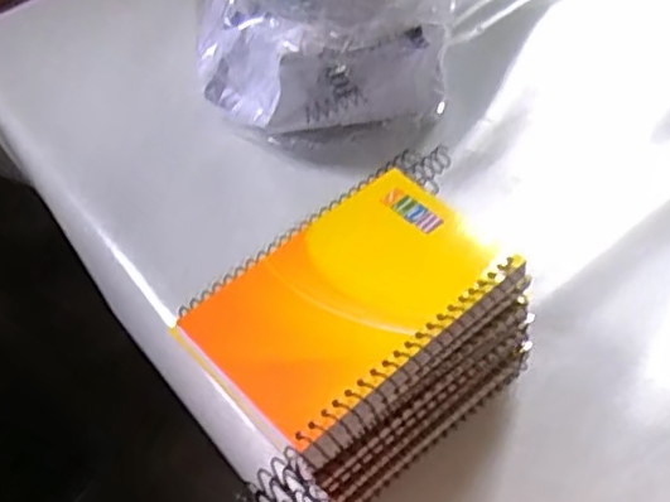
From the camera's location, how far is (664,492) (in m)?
0.34

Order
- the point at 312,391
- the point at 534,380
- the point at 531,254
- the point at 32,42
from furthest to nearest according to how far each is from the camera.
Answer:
1. the point at 32,42
2. the point at 531,254
3. the point at 534,380
4. the point at 312,391

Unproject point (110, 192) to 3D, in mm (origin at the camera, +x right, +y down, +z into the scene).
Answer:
(-150, -39, 492)

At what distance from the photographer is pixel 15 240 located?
3.447 ft

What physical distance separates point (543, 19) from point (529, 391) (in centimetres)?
36.0

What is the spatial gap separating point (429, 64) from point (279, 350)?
0.26 metres

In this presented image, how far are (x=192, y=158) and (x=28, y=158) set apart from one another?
12.0cm

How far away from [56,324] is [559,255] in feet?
2.81

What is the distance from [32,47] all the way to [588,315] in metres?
0.46

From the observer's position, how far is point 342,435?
282 mm

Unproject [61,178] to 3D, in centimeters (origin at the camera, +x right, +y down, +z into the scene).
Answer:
(-18.7, -5.0, 50.3)

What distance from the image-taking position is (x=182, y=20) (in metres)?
0.59

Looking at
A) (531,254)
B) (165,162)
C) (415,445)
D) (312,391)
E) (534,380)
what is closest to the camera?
(312,391)

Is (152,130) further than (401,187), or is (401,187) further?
(152,130)

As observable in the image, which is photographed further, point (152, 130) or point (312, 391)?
point (152, 130)

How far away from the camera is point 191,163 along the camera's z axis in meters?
0.51

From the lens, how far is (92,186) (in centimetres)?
49.5

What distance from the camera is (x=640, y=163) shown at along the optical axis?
49.5 cm

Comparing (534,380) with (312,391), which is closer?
(312,391)

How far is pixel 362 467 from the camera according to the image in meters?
0.32

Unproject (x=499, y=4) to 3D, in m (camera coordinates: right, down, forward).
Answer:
(0.131, -0.198, 0.599)

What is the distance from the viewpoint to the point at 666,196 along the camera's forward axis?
1.539 feet

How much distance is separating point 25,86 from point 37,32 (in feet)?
0.22
